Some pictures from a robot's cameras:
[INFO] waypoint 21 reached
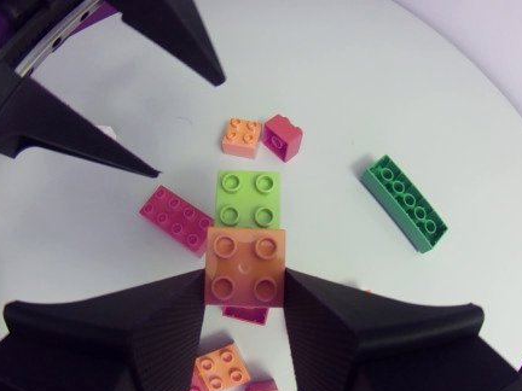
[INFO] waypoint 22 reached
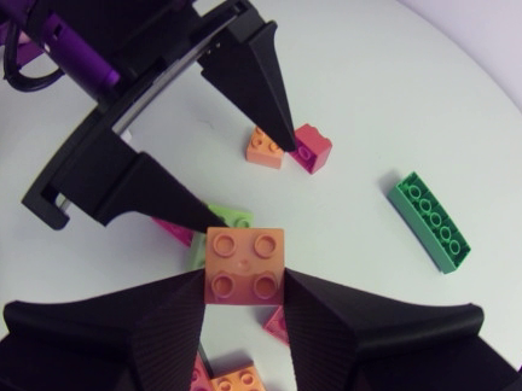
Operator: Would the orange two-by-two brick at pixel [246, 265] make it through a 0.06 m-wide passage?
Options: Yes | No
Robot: Yes
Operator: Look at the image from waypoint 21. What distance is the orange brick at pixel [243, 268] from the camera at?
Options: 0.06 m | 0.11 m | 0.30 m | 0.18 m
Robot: 0.11 m
